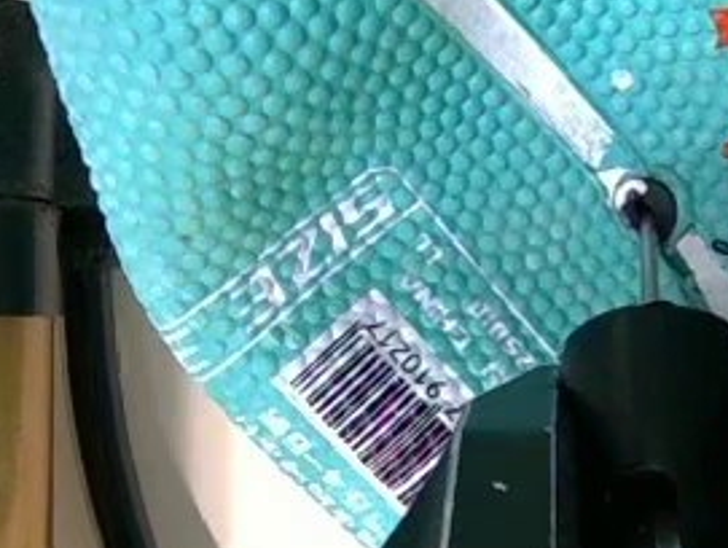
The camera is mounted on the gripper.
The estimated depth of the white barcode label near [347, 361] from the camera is 12.0 centimetres.
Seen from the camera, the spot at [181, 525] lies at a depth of 17.3 centimetres.
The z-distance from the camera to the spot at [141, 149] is 11.4 centimetres.
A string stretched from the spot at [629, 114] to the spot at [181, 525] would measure 10.1 centimetres.
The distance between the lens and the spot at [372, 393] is 12.0 centimetres.
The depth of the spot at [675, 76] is 11.0 centimetres.
